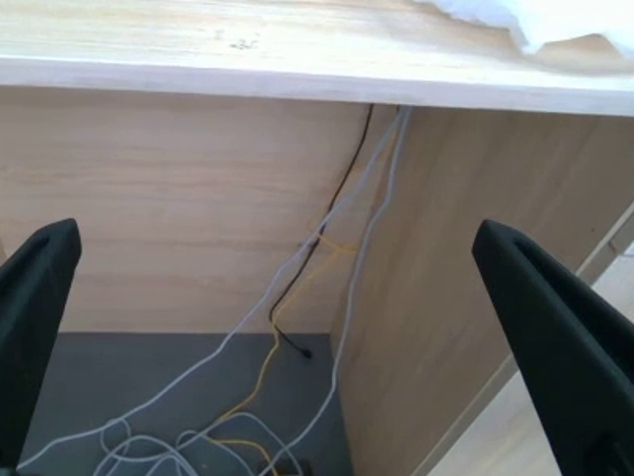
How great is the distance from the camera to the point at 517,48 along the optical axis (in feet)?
1.288

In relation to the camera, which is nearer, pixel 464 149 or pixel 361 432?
pixel 464 149

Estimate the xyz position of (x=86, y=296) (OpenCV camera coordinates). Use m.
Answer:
(-0.522, 0.132, 1.091)

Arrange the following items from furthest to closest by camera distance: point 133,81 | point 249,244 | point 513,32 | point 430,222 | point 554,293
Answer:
point 249,244, point 430,222, point 513,32, point 133,81, point 554,293

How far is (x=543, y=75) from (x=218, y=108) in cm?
54.9

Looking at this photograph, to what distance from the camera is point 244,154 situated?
890 millimetres

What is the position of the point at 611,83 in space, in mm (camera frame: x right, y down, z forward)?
(196, -105, 387)

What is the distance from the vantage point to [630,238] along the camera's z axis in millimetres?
476

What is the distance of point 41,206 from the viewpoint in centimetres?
90.1

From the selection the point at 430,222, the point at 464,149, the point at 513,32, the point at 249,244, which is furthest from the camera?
the point at 249,244

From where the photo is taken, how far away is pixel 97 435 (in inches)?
39.99

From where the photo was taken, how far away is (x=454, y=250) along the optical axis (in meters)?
0.730

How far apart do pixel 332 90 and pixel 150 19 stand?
0.131m

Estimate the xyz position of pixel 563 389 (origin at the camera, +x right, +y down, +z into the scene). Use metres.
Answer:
(0.046, 0.029, 0.105)

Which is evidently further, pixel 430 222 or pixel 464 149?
pixel 430 222

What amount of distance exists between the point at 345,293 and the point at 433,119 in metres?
0.502

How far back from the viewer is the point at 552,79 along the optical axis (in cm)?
37.9

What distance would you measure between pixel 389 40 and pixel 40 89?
619 millimetres

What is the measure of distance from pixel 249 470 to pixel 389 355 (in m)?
0.398

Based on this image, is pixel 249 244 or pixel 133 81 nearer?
pixel 133 81

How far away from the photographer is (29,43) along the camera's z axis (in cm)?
29.4

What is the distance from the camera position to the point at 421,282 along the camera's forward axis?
32.43 inches

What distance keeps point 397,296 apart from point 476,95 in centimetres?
57.0
